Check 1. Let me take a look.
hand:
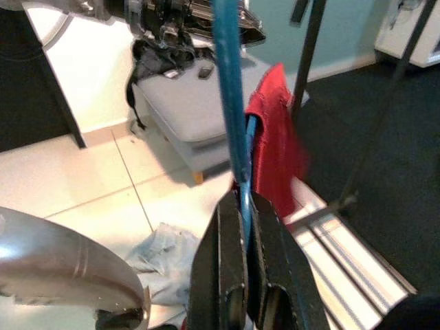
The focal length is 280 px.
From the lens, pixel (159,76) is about 43 inches away.
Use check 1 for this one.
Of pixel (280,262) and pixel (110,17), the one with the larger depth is pixel (110,17).
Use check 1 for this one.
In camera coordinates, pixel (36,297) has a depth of 14 inches.
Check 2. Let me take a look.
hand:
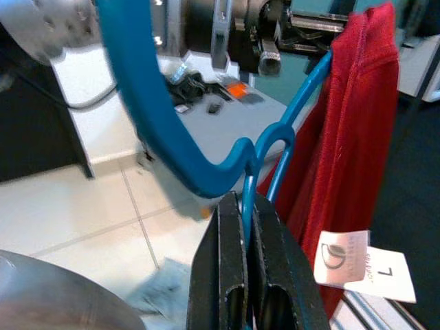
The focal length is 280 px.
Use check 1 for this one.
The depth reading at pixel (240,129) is 3 inches.
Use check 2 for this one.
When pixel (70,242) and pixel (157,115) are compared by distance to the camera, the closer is pixel (157,115).
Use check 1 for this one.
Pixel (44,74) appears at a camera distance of 42 inches.
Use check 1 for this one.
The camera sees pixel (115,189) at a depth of 44 inches.
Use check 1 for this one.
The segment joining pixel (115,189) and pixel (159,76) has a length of 19 inches.
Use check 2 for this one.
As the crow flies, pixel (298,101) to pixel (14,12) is 7 inches.
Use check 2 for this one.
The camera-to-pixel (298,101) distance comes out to 4 inches.
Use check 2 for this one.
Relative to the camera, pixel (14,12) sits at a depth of 7 inches.
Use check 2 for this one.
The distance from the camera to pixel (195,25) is 8 inches.
